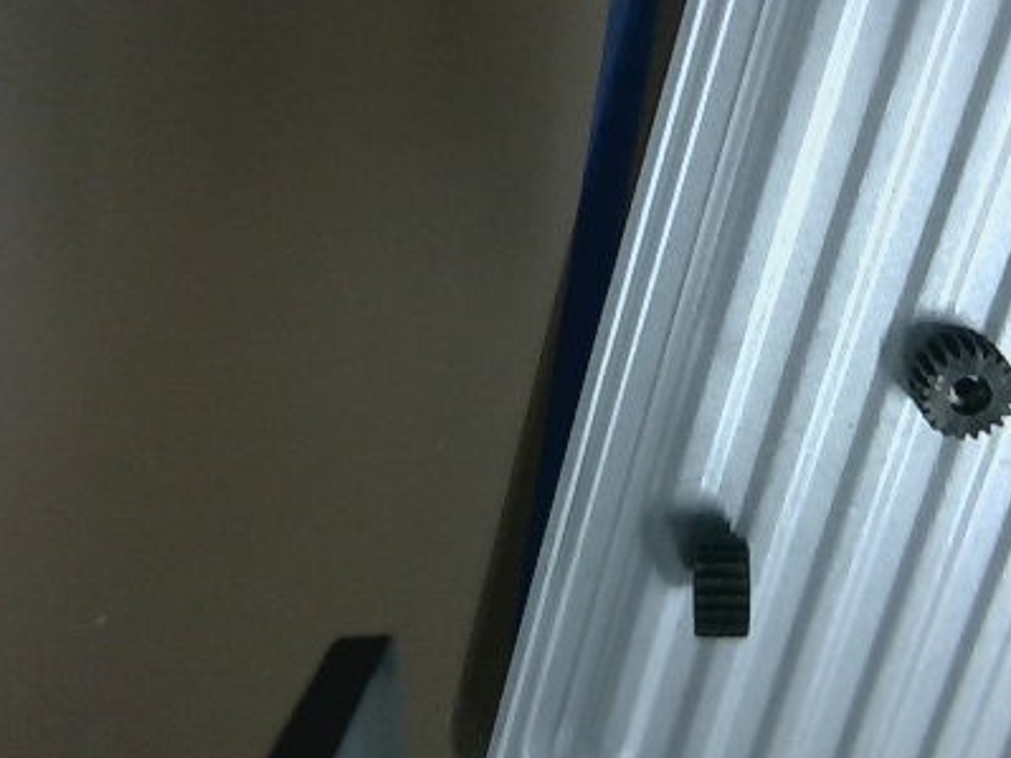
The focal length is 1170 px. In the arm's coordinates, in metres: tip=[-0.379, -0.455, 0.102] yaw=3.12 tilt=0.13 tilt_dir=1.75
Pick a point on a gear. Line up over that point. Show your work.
Gear: pixel (964, 384)
Spot straight below the gripper: (705, 402)
Gap right in the picture: about 0.055 m
Gap up in the picture: about 0.005 m
Picture right, in the arm's axes = (cos(yaw), sin(yaw)) = (cos(3.12), sin(3.12)) = (-1.000, 0.022)
Picture up, in the arm's axes = (-sin(yaw), cos(yaw)) = (-0.022, -1.000)
Move = gap right * picture right + gap up * picture up = 0.055 * (-1.000, 0.022) + 0.005 * (-0.022, -1.000) = (-0.055, -0.004) m
Goal = tip + move = (-0.379, -0.455) + (-0.055, -0.004) = (-0.434, -0.459) m
Distance to move = sqrt((-0.055)^2 + (-0.004)^2) = 0.055 m
Lined up to begin with (within 0.02 m)? 0.055 >= 0.02, so no
